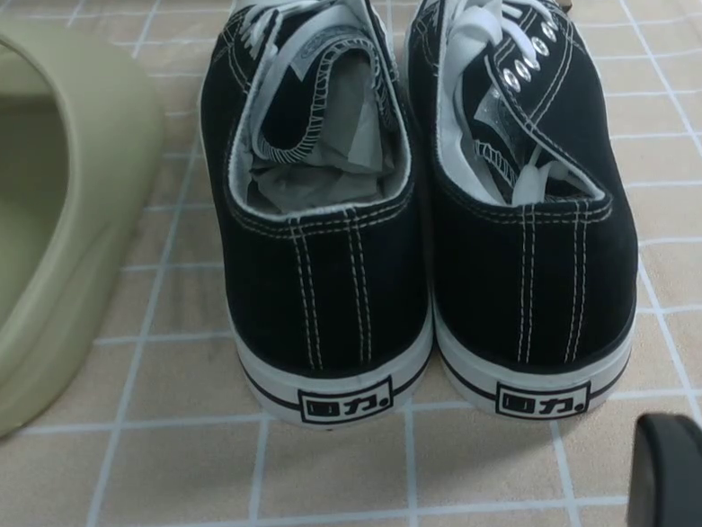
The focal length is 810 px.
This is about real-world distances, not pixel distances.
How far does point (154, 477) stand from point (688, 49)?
353 mm

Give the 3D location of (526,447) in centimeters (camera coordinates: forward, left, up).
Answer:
(25.4, -5.6, -5.9)

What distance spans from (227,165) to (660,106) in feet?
0.819

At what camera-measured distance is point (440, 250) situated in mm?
248

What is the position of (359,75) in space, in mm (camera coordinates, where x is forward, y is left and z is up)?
(274, -3, 62)

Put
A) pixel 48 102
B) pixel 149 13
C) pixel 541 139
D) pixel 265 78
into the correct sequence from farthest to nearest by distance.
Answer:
pixel 149 13
pixel 48 102
pixel 265 78
pixel 541 139

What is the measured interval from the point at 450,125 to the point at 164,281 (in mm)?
146

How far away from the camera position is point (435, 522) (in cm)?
23.8

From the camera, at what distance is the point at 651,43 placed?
445mm

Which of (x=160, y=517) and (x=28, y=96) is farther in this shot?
(x=28, y=96)

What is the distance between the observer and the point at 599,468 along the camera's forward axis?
0.804 ft

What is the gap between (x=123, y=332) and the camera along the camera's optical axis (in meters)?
0.315

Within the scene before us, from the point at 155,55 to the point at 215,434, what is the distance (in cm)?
27.9

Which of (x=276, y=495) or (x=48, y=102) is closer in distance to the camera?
(x=276, y=495)

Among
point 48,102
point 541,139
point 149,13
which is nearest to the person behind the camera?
point 541,139

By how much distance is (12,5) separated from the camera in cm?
55.3

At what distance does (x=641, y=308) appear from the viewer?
296mm

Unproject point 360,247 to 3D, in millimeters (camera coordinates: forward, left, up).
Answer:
(228, -3, 4)

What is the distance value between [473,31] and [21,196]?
0.212m

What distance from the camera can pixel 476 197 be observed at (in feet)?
0.731

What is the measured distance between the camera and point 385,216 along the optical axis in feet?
0.745

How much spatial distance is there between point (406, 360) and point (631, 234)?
0.079 meters
